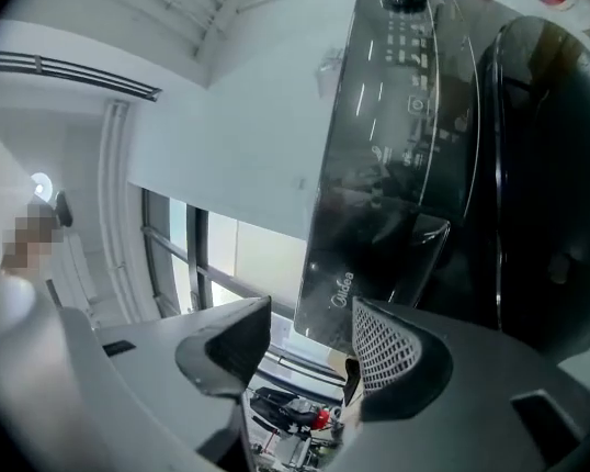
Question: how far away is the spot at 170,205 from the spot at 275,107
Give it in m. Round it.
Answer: 2.1 m

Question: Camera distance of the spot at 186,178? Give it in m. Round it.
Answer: 1.5 m

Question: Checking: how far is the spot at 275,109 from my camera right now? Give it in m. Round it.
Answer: 1.0 m

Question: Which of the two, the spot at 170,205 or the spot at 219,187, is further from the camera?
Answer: The spot at 170,205

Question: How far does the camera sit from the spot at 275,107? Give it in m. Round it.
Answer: 1.0 m

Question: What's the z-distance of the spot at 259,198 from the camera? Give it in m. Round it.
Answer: 1.2 m

